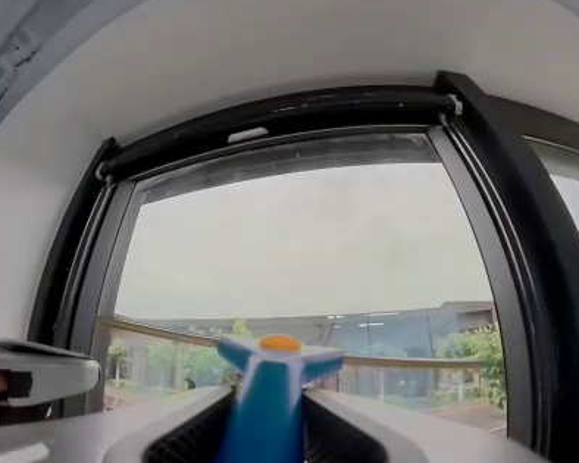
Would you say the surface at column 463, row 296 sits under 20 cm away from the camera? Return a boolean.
false
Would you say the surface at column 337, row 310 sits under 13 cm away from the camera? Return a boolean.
false
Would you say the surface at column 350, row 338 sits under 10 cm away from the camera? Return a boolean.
false
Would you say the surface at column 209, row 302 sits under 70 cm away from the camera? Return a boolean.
true
